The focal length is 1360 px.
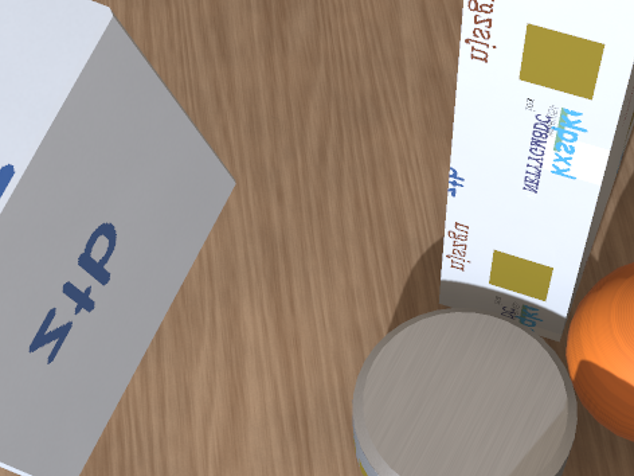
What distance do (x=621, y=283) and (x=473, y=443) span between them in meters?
0.081

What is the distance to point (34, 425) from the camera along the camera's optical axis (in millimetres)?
239

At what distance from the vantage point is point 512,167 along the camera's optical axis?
0.466 meters

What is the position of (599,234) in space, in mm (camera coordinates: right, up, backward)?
(122, 1, -584)

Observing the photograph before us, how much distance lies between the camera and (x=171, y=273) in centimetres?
26.5

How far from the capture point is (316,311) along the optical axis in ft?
1.871

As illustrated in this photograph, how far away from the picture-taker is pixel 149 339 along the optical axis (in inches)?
10.55

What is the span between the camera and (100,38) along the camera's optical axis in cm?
21.2

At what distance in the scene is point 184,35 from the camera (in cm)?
64.8

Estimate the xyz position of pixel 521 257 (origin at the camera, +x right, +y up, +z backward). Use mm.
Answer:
(78, -7, -513)

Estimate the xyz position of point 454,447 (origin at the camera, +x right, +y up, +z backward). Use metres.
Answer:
(0.051, -0.077, -0.500)

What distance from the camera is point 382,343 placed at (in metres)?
0.525

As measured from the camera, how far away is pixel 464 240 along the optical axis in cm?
51.8
